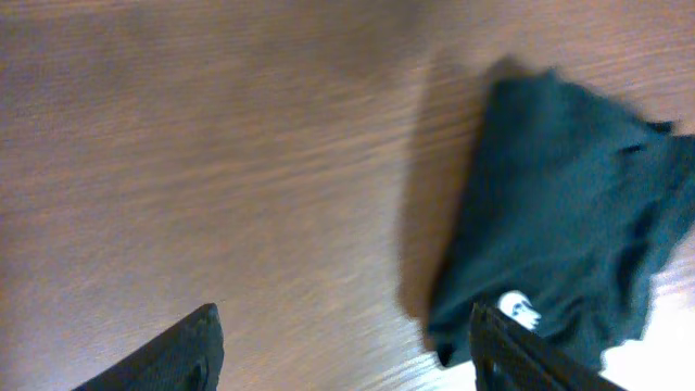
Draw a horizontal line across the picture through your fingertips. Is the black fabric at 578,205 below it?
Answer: Nope
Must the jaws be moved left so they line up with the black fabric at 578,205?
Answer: Nope
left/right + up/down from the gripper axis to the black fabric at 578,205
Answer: Right 14.3 centimetres; down 2.9 centimetres
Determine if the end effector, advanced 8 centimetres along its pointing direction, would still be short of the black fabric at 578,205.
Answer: Yep
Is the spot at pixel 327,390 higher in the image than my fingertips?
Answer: Nope
